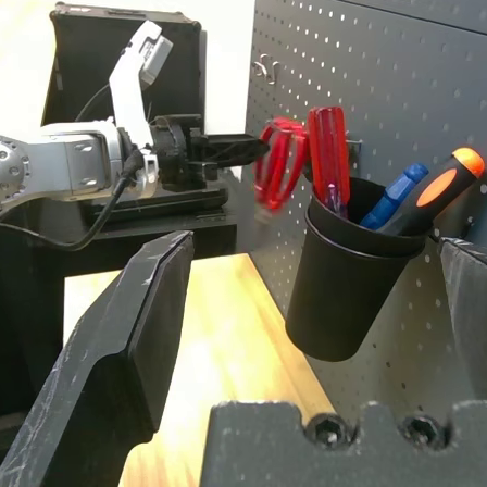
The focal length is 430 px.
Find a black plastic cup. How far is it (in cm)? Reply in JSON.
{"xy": [350, 264], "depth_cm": 26.7}
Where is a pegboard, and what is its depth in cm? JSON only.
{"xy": [423, 89], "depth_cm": 32.1}
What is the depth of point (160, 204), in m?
1.030
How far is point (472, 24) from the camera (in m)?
0.273
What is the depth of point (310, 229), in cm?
28.3
